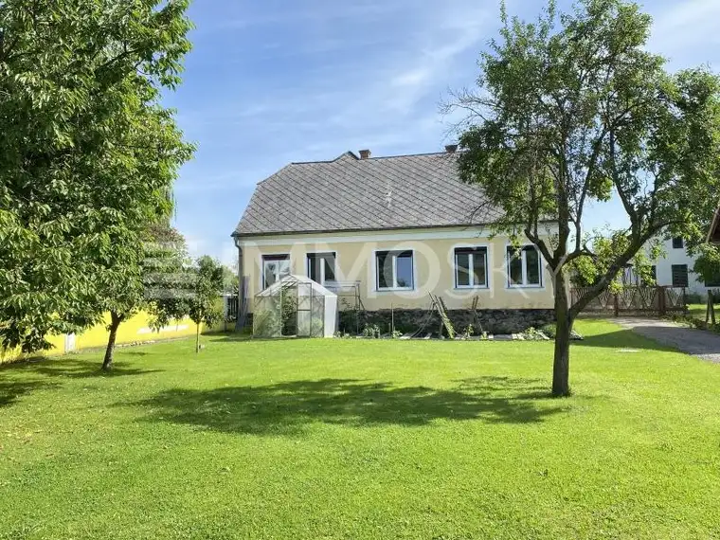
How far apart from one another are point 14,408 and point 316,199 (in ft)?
58.6

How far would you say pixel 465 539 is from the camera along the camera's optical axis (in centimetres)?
404

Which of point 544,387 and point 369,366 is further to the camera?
point 369,366

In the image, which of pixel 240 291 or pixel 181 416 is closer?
pixel 181 416

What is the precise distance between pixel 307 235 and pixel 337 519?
19.7 meters

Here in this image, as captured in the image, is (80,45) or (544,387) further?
(544,387)

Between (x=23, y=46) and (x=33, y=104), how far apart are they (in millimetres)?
1312

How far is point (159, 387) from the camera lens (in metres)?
10.5

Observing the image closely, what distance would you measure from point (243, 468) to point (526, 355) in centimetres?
1029

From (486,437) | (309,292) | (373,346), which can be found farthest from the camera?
(309,292)

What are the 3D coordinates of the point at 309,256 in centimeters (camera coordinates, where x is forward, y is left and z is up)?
(2372, 217, 59)

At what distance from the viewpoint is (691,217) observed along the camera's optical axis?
8.27 meters

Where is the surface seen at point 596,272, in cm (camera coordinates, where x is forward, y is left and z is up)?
(1074, -458, -5)

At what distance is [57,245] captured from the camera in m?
6.32

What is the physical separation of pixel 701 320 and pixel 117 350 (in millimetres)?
22231

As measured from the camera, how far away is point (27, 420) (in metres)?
8.01

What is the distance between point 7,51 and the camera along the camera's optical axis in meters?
6.75

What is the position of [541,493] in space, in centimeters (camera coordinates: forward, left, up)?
(480, -157, -193)

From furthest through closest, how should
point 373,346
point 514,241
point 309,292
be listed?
point 309,292 > point 373,346 > point 514,241

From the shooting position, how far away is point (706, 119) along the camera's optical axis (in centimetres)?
809

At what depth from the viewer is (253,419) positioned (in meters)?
7.54

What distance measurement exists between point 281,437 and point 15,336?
6222 millimetres

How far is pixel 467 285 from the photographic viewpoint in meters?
22.1
